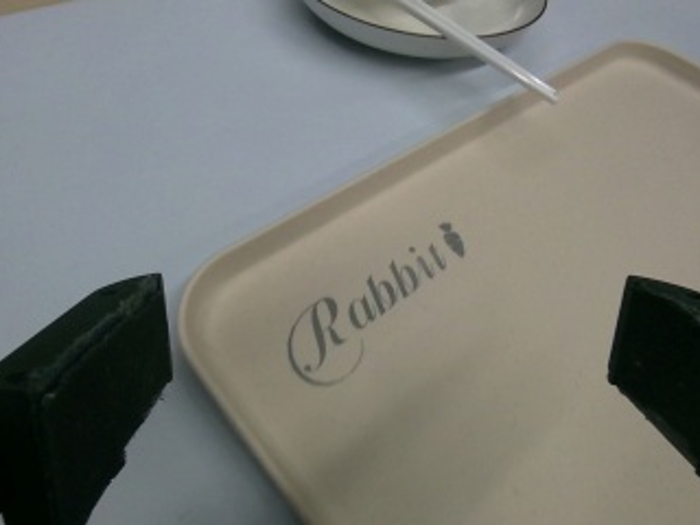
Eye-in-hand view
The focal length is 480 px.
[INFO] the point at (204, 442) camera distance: 15.9 centimeters.
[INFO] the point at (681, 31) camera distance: 39.0 centimeters.
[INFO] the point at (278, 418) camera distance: 16.5 centimeters.
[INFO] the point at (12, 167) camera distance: 22.1 centimeters.
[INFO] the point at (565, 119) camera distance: 29.2 centimeters.
